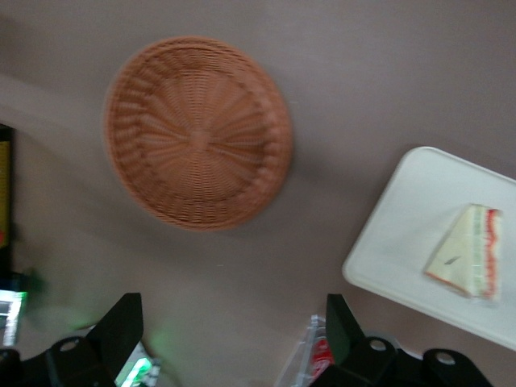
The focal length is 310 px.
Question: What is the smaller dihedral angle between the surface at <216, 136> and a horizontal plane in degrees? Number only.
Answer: 2

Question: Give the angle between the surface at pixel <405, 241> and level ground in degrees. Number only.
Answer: 1

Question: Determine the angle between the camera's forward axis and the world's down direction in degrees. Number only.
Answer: 20

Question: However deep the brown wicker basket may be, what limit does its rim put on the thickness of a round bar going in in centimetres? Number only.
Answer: 28

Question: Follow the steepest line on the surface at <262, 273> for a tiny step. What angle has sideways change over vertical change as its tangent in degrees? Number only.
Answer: 90

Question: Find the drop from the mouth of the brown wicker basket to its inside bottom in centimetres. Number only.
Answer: 4

